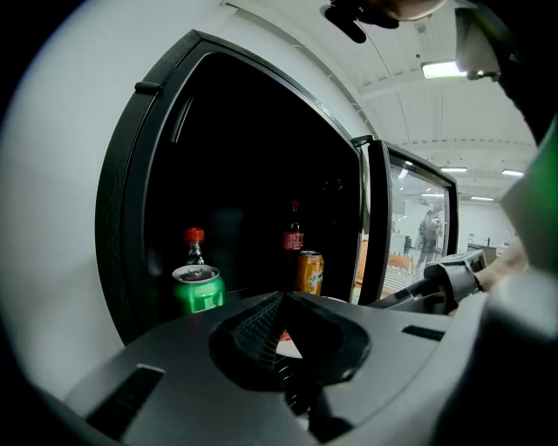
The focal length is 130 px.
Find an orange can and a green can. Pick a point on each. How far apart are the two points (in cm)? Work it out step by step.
Orange can: pixel (309, 272), depth: about 26.1 cm
Green can: pixel (198, 287), depth: about 10.9 cm
Gap across the image: about 14.7 cm
Depth gap = 26.1 - 10.9 = 15.2 cm
Straight-line distance = sqrt(gap across the image^2 + depth gap^2) = sqrt(14.7^2 + 15.2^2) = 21.1 cm
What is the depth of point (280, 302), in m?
0.099
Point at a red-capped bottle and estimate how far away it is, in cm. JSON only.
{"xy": [193, 247], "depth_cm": 17.2}
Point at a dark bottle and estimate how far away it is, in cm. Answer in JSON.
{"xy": [295, 231], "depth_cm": 32.2}
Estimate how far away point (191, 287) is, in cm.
10.5
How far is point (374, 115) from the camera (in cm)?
161.0
